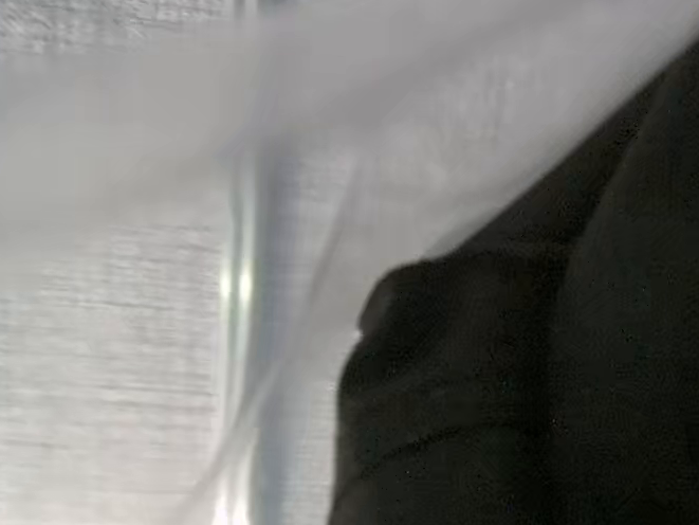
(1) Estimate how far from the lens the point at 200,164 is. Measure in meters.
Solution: approx. 0.700 meters
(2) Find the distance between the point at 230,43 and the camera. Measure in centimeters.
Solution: approx. 68.0 centimeters
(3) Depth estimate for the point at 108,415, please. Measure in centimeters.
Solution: approx. 72.4 centimeters
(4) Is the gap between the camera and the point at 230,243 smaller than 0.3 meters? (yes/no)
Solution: no
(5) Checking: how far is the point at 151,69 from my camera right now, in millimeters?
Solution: approx. 701 millimeters
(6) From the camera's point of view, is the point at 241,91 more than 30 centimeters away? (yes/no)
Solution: yes
